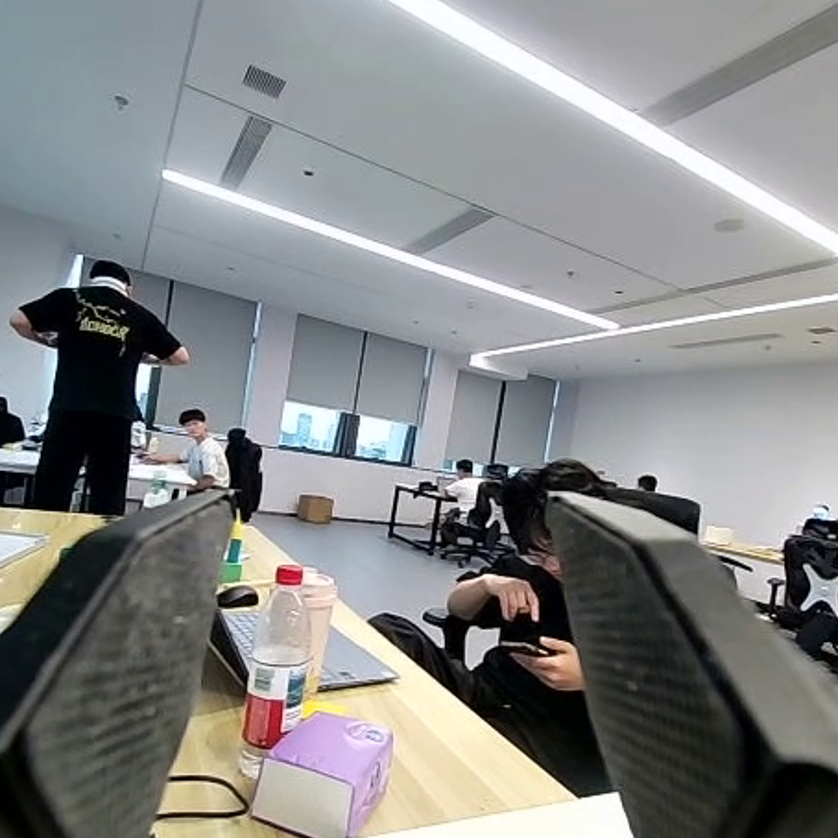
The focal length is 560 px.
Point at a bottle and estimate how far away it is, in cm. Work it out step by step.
Position in the image: (275, 691)
Edges: (252, 668), (305, 676)
Apparent span = sqrt((305 - 252)**2 + (676 - 668)**2) = 54 px
Physical span ~ 5.2 cm
Distance from the camera = focal length * physical span / apparent span = 560 * 5.2 / 54 = 53.9 cm
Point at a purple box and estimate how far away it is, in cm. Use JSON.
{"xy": [325, 778], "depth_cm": 46.2}
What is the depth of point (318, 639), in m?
0.618
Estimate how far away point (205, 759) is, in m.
0.528
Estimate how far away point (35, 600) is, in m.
0.061
